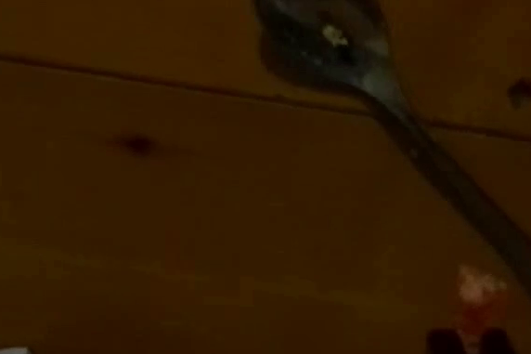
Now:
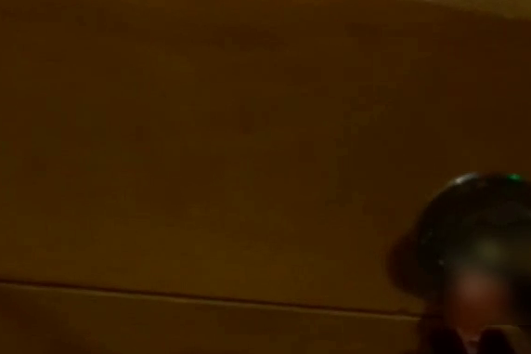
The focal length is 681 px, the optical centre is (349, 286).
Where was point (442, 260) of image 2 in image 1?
[295, 42]
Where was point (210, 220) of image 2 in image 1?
[126, 9]
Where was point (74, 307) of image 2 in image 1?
[36, 83]
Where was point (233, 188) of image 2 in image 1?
out of view
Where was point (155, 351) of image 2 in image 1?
[95, 127]
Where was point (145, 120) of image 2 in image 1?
out of view
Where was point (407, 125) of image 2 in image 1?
out of view
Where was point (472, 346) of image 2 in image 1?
on the gripper
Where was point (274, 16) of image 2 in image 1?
out of view
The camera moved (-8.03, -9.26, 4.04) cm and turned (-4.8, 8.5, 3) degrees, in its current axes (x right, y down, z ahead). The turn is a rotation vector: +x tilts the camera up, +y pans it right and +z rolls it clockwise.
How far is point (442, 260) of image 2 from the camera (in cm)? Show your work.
Match in image 1: (295, 42)
Lens distortion: small
Corrected for the turn = (295, 42) rotated by (4.8, -8.5, -3) degrees = (172, -26)
Shift in y = -26 - 260 = -286 px
Pixels from centre = -26 - 286 = -312 px
Depth = (focal length × move down - pixels from centre × move ahead) / shift = (681 × (-9.26) - (-312) × 4.04) / (-286) = (-6306.06 - (-1260.48)) / (-286) = -5045.58 / (-286) = 17.6 cm
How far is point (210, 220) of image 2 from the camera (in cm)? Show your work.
Match in image 1: (126, 9)
Lens distortion: small
Corrected for the turn = (126, 9) rotated by (4.8, -8.5, -3) degrees = (-22, -65)
Shift in y = -65 - 220 = -285 px
Pixels from centre = -65 - 286 = -351 px
Depth = (focal length × move down - pixels from centre × move ahead) / shift = (681 × (-9.26) - (-351) × 4.04) / (-285) = (-6306.06 - (-1418.04)) / (-285) = -4888.02 / (-285) = 17.2 cm
